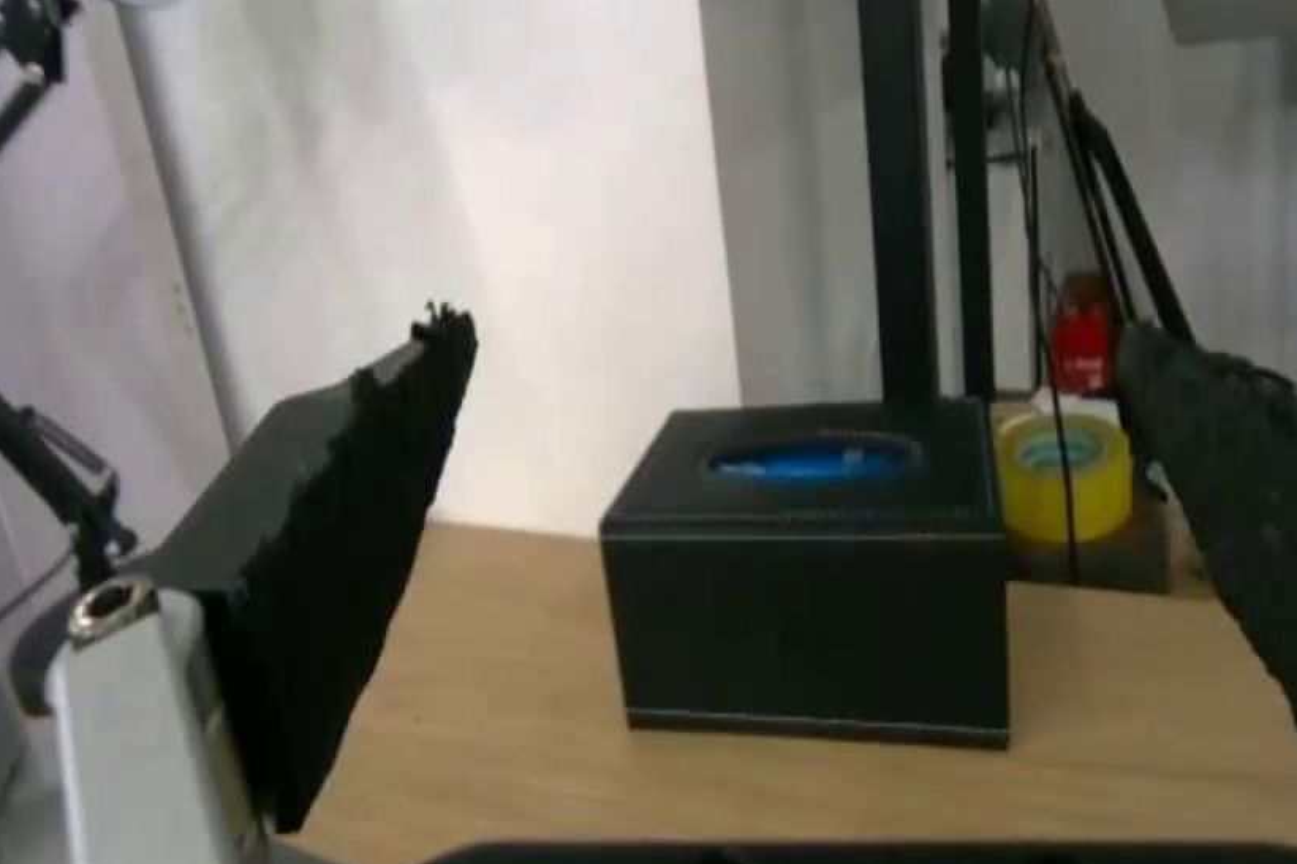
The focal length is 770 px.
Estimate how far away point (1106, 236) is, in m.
2.222
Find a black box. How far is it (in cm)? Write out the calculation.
Pixel: (777, 606)
Opposite edges: (606, 573), (1006, 573)
Apparent span = 1006 - 606 = 400 px
Actual span ~ 19.7 cm
Depth = focal length * actual span / apparent span = 770 * 19.7 / 400 = 37.9 cm
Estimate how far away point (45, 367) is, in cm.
76.3
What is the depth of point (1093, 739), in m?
0.367
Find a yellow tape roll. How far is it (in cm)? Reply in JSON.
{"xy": [1030, 472], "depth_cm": 73.0}
